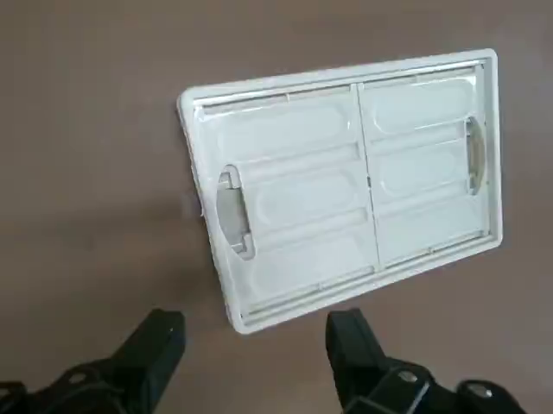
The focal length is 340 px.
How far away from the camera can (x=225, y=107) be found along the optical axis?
35.3 centimetres

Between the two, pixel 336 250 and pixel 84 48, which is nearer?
pixel 84 48

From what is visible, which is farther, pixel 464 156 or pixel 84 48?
pixel 464 156

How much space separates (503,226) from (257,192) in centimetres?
41.9

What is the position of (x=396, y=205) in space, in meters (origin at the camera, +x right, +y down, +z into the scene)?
(0.155, -0.007, 0.444)

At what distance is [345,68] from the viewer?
0.39 meters

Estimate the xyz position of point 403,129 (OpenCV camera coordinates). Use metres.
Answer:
(0.159, -0.104, 0.429)

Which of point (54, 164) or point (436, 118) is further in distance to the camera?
point (436, 118)

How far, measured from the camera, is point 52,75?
0.32 metres

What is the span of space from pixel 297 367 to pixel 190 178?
289mm

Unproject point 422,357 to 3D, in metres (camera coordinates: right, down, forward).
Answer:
(0.225, 0.231, 0.519)

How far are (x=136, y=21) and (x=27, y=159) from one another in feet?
0.58

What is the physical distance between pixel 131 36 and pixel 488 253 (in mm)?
581

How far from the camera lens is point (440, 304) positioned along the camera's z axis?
0.52 metres

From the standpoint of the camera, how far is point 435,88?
434mm

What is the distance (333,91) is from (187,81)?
167 millimetres

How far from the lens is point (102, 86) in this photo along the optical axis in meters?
0.34

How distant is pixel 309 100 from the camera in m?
0.38

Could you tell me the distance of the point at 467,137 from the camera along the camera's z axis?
0.47 m

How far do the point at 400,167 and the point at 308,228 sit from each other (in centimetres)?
14.8

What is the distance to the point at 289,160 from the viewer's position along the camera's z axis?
0.39m
